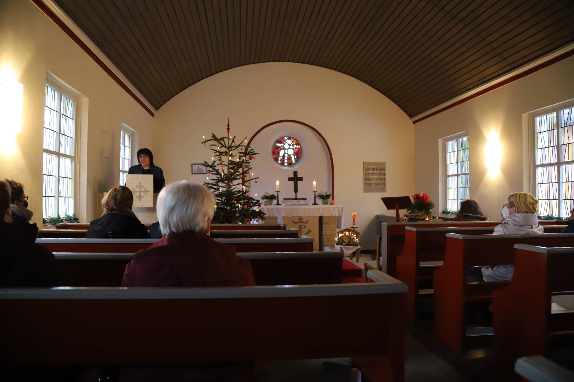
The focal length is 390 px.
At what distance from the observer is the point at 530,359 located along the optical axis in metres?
0.67

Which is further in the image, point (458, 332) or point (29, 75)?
point (29, 75)

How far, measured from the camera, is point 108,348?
1.07m

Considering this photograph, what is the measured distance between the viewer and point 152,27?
5.71 metres

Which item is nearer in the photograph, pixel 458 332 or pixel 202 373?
pixel 202 373

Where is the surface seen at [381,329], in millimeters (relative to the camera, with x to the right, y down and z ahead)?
(275, 404, 1149)

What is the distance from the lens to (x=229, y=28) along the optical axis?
22.6 feet

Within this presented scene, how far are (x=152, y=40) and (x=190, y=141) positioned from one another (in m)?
2.90

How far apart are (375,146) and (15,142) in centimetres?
734

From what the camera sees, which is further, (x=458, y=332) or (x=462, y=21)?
(x=462, y=21)

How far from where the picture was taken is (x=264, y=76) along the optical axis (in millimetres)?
8945

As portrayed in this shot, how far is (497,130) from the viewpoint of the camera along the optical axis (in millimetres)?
6465

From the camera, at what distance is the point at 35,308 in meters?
1.02

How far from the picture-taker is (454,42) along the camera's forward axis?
20.3 feet

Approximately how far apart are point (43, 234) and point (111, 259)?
1628 millimetres

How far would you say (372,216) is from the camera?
915cm

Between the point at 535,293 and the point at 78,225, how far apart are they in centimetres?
381

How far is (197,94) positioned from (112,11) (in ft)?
12.8

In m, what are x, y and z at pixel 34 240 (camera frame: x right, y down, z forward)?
(-0.86, 0.17, 1.34)

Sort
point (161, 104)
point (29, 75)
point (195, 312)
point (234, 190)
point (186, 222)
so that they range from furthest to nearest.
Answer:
point (161, 104) > point (234, 190) > point (29, 75) > point (186, 222) > point (195, 312)

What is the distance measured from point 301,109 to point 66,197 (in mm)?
5592

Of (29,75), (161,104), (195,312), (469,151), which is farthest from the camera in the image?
(161,104)

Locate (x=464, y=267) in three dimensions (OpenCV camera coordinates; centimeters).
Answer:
(112, 49, 250)
